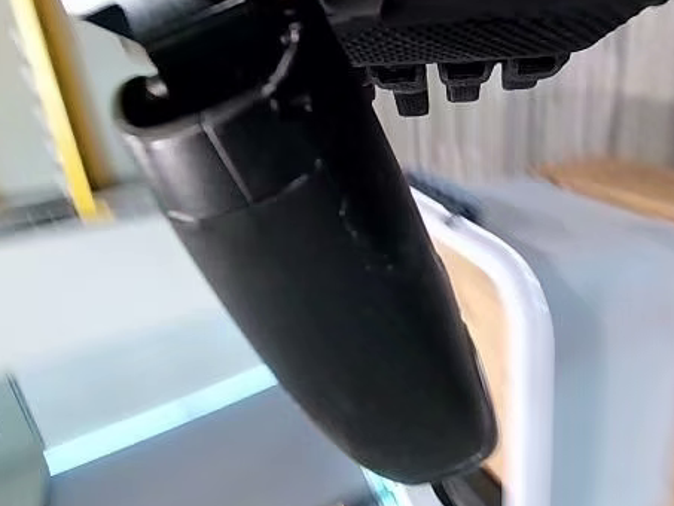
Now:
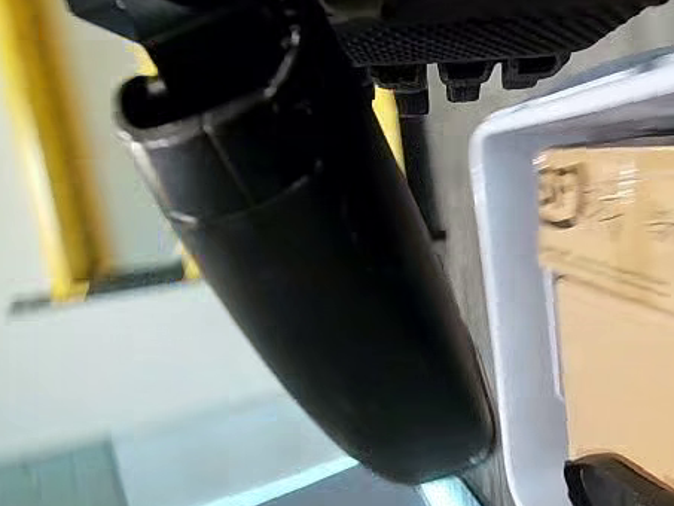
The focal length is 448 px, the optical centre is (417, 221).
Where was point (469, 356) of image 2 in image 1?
on the gripper
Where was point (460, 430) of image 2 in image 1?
on the gripper
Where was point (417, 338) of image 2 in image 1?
on the gripper
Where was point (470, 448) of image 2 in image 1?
on the gripper
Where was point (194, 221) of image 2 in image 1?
on the gripper
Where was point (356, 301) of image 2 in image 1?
on the gripper
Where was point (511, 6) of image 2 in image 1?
on the gripper
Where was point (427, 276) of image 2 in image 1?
on the gripper
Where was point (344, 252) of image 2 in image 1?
on the gripper
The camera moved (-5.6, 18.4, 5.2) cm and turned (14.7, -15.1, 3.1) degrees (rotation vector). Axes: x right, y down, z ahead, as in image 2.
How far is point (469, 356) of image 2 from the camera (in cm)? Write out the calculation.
Match in image 1: it moves with the camera, so can't triangulate
Depth by eye ~ 8.2 cm
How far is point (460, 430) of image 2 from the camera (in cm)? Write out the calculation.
Match in image 1: it moves with the camera, so can't triangulate
Depth by eye ~ 8.0 cm
